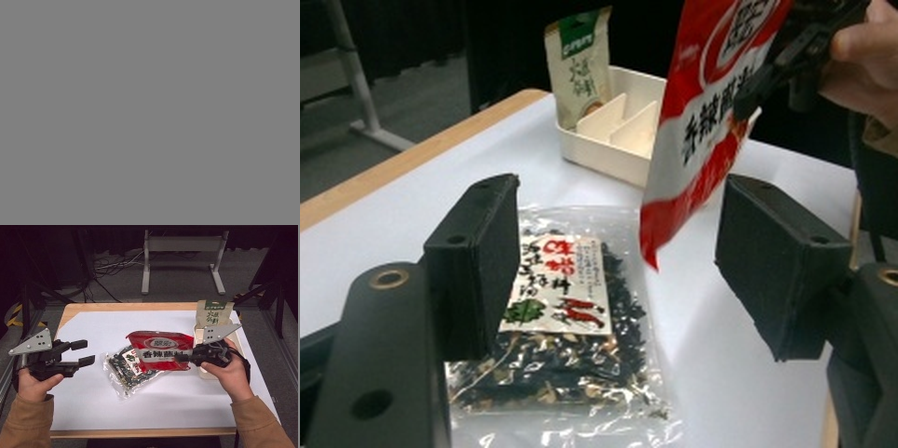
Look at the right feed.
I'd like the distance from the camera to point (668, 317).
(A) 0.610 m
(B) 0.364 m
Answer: B
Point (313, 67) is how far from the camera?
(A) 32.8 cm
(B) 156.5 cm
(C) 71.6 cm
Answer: B
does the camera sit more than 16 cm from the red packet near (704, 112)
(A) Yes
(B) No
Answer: A
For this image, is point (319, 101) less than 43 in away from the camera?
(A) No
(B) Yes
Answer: A
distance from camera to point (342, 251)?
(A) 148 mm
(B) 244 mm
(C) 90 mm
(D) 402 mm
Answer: D
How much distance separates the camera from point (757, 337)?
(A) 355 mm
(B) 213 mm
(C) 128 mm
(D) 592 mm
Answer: A
